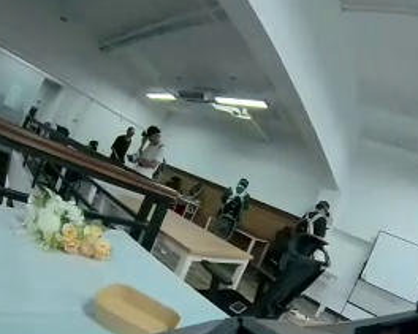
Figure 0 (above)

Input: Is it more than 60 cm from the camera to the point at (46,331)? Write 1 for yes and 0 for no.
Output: 0
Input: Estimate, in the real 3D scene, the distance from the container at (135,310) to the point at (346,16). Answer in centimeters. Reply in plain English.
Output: Between the container at (135,310) and the point at (346,16), the distance is 308 cm.
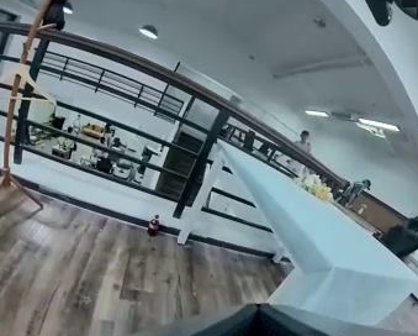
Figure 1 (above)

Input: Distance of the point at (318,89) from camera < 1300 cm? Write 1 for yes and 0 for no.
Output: 1
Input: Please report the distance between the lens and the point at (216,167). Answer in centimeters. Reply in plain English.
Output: The estimated depth of the point at (216,167) from the camera is 113 cm.
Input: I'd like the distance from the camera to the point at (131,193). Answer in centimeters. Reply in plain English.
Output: The distance between the lens and the point at (131,193) is 143 cm.
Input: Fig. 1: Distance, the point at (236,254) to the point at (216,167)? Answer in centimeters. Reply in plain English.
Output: The distance from the point at (236,254) to the point at (216,167) is 76 cm.
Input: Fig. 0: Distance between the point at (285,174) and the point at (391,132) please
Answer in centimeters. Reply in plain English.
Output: distance from the point at (285,174) to the point at (391,132) is roughly 216 cm
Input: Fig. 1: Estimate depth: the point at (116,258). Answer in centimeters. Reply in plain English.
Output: The range from the camera to the point at (116,258) is 93 cm.
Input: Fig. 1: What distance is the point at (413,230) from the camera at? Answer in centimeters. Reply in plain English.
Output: The camera sees the point at (413,230) at a depth of 95 cm.
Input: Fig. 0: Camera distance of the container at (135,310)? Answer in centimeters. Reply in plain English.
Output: The distance from the camera to the container at (135,310) is 46 cm.
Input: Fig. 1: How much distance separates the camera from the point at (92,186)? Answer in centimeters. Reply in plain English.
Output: The z-distance from the camera to the point at (92,186) is 135 cm.
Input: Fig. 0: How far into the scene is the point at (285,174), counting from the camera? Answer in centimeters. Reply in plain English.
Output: Judging by eye, the point at (285,174) is 475 cm from the camera.
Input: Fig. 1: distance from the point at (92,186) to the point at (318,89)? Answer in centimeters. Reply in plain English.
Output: The vector from the point at (92,186) to the point at (318,89) has a length of 618 cm.
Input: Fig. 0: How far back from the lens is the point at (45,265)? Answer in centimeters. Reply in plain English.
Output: The image puts the point at (45,265) at a depth of 48 cm.
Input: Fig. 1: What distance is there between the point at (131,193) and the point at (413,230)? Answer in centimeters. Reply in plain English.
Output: A string stretched from the point at (131,193) to the point at (413,230) would measure 242 cm.
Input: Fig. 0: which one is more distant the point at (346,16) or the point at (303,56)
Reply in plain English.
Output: Comparing how far the point at (346,16) and the point at (303,56) are from the camera, the farther is the point at (346,16).
